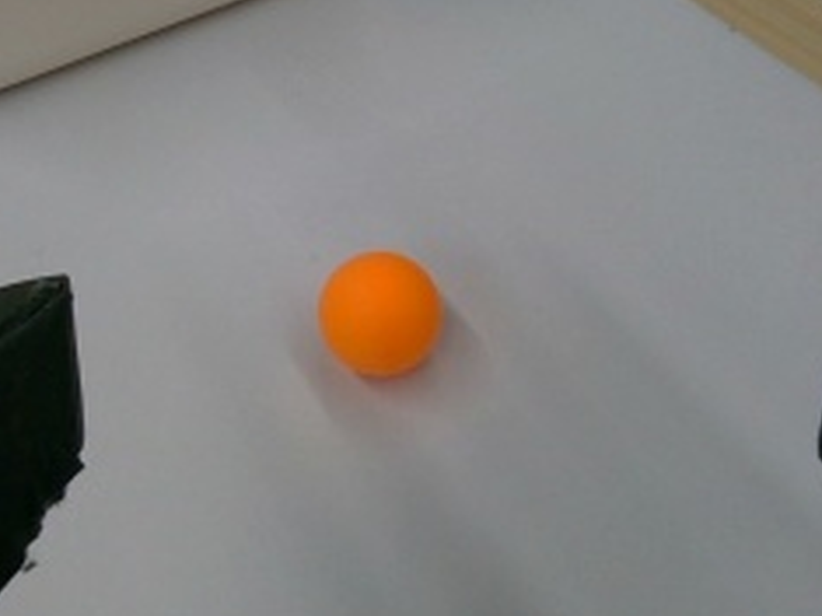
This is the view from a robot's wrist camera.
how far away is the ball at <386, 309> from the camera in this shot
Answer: Looks like 0.230 m.
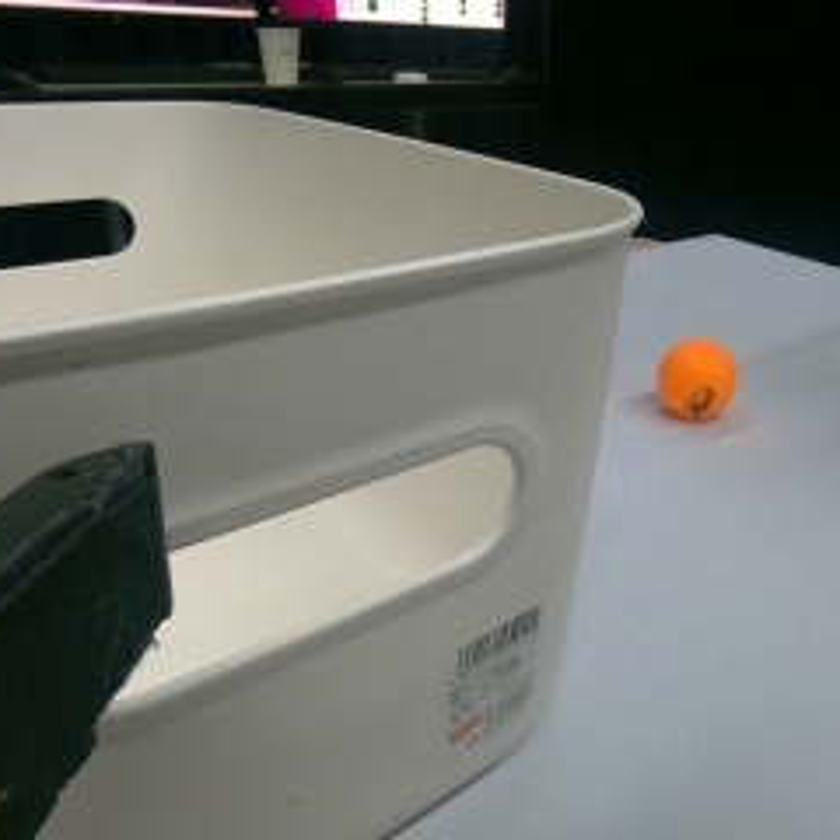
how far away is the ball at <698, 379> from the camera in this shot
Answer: Looks like 0.388 m.
